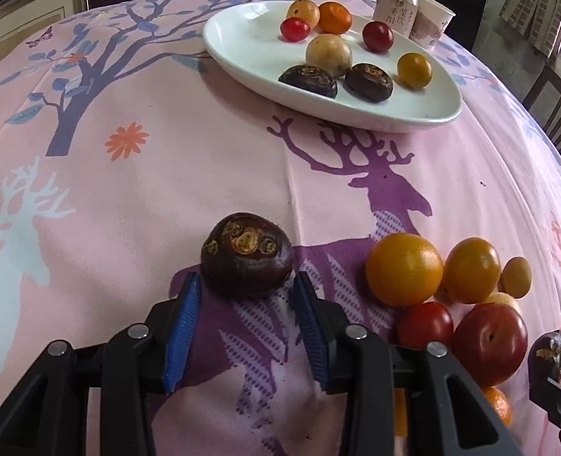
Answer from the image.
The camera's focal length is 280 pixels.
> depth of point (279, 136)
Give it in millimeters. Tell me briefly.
The z-distance from the camera to point (279, 136) is 176 mm.
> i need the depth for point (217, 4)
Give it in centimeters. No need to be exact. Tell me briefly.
Along the camera's viewing axis, point (217, 4) is 31 cm out.
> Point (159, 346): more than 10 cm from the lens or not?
No
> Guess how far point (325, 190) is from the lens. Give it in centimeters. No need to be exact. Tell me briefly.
The estimated depth of point (325, 190) from the camera is 16 cm.
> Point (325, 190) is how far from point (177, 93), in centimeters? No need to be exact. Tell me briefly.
Going straight from point (177, 93) to point (325, 190) covers 14 cm.
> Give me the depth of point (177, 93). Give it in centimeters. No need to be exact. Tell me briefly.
The z-distance from the camera to point (177, 93) is 19 cm.
